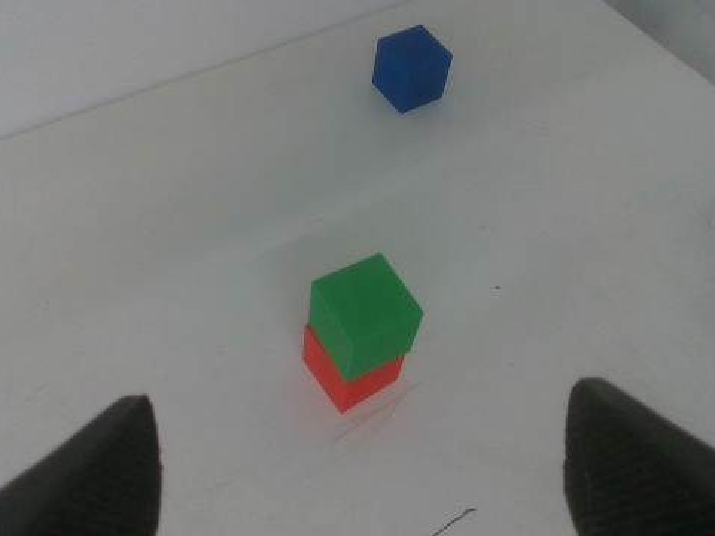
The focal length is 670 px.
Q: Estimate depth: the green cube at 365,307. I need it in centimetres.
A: 39.2
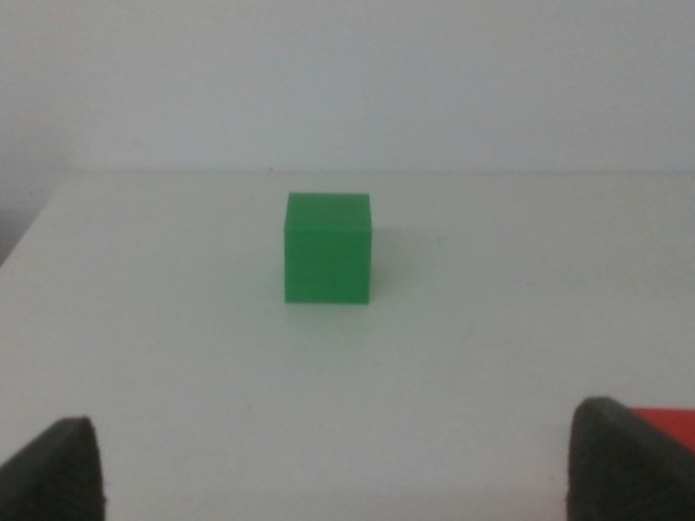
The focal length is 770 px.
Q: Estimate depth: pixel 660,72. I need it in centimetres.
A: 61.4
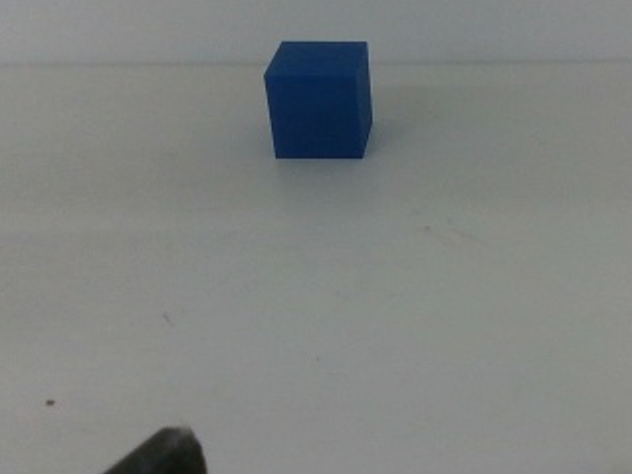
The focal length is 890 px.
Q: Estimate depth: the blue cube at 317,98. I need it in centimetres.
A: 50.3
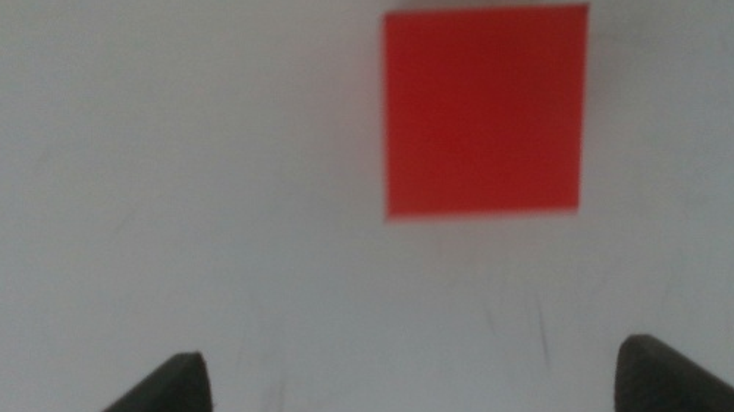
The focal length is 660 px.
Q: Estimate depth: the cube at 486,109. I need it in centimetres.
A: 16.5
